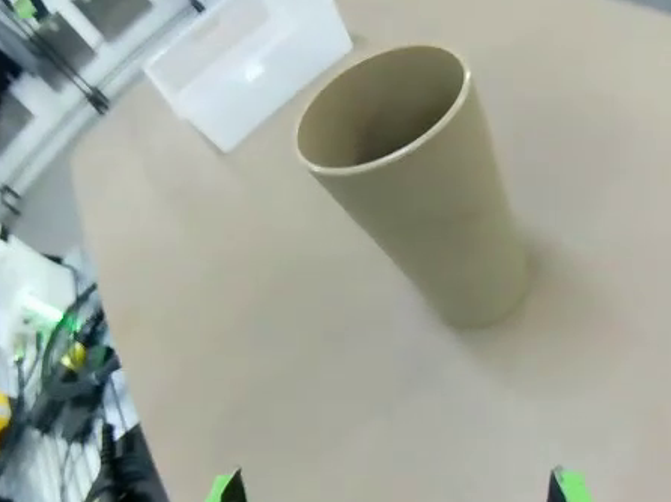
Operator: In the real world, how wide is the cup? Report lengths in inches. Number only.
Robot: 2.9
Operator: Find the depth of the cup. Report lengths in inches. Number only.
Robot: 8.6
